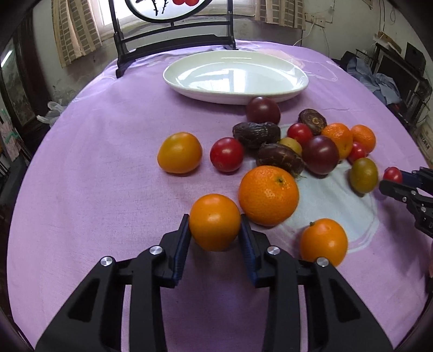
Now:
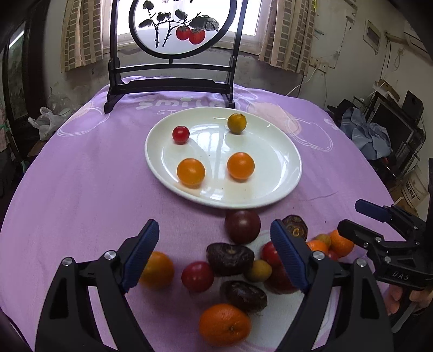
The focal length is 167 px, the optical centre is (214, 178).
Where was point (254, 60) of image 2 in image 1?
[251, 22]
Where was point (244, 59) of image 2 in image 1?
[241, 21]
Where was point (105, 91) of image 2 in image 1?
[113, 64]
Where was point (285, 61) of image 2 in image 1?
[281, 18]
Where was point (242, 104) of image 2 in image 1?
[246, 51]
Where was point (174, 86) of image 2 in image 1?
[180, 44]
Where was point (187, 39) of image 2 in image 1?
[184, 3]
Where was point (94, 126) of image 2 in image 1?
[110, 85]
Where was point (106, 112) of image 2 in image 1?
[118, 77]
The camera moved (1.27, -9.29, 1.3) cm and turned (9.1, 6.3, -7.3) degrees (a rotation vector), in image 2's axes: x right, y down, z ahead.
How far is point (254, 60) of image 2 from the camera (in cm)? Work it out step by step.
In image 1: (251, 22)
Lens distortion: too large to triangulate
Depth ≈ 86.3 cm
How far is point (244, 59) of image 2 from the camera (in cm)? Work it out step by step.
In image 1: (241, 21)
Lens distortion: too large to triangulate
Depth ≈ 85.8 cm
